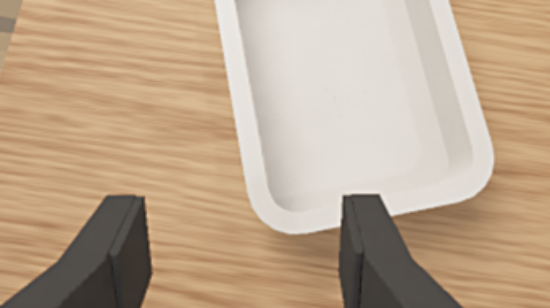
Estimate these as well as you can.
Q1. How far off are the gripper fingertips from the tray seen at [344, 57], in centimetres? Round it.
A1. My estimate: 11 centimetres.

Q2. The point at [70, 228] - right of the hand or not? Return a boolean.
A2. false

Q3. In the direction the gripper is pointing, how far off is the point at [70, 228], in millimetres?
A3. The point at [70, 228]: 64 millimetres.

